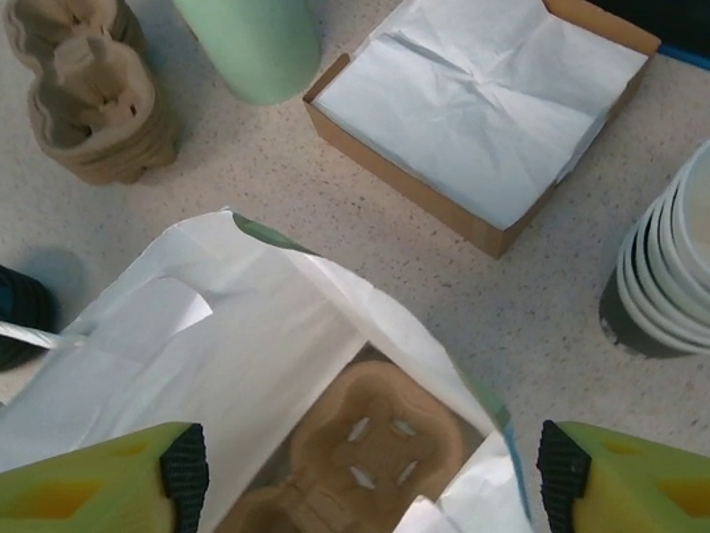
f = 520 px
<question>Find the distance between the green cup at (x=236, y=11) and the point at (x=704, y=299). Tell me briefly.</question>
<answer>Somewhere around 37 centimeters.</answer>
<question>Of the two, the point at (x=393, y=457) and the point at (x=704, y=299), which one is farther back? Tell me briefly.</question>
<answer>The point at (x=393, y=457).</answer>
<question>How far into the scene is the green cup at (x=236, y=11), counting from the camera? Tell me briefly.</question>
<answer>Approximately 40 centimeters.</answer>
